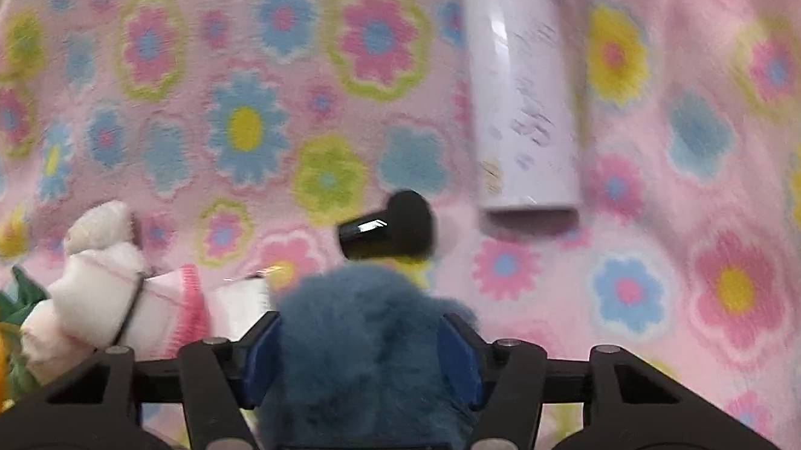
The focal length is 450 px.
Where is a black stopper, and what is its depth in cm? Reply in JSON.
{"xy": [401, 229], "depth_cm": 25.1}
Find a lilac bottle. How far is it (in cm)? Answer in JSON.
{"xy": [519, 84], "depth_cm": 22.8}
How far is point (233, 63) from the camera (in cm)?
28.3
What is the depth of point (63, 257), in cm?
32.2
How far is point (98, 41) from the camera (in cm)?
28.9
